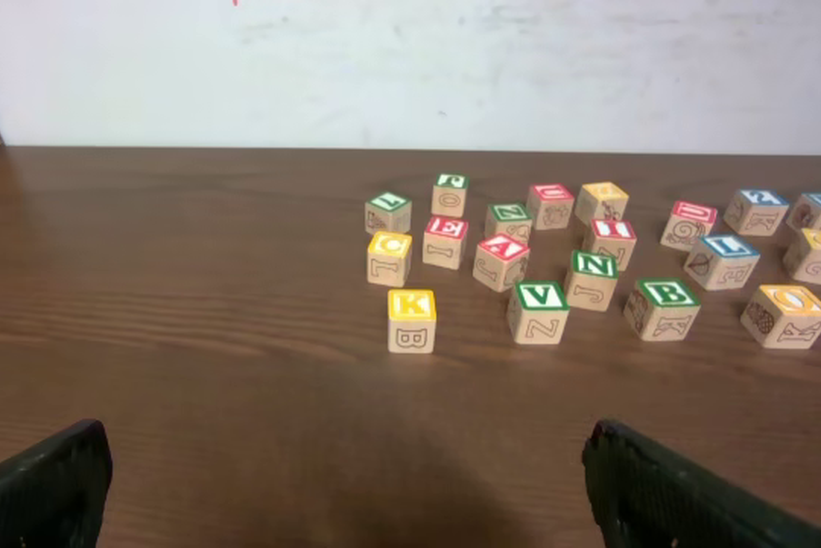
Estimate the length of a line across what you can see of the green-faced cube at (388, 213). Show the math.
Actual span ~ 4.0 cm
Edges: (365, 213), (411, 213)
Span in the image = 411 - 365 = 46 px
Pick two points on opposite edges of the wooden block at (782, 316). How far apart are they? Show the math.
Actual span ~ 4.1 cm
Edges: (782, 285), (782, 347)
Span in the image = 347 - 285 = 62 px
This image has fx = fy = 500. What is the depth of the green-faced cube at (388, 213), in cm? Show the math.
Depth = focal length * actual span / span in the image = 500 * 4.0 / 46 = 43.5 cm
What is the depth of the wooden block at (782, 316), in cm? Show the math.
Depth = focal length * actual span / span in the image = 500 * 4.1 / 62 = 33.1 cm
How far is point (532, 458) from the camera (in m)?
0.264
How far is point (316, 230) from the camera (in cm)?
45.9
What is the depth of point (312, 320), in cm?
36.0
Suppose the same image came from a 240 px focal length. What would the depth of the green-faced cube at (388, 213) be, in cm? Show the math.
Depth = focal length * actual span / span in the image = 240 * 4.0 / 46 = 20.9 cm
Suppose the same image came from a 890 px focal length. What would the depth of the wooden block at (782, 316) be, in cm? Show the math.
Depth = focal length * actual span / span in the image = 890 * 4.1 / 62 = 58.9 cm
